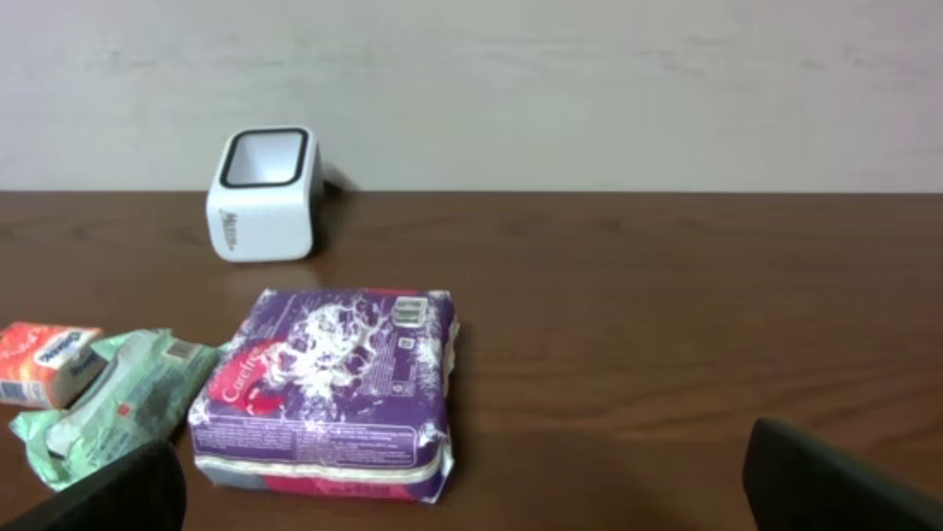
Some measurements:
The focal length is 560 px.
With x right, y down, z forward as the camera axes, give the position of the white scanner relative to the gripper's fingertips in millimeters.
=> (-153, -110, 370)
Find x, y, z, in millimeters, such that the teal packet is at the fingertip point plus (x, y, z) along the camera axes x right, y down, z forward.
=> (-169, 36, 197)
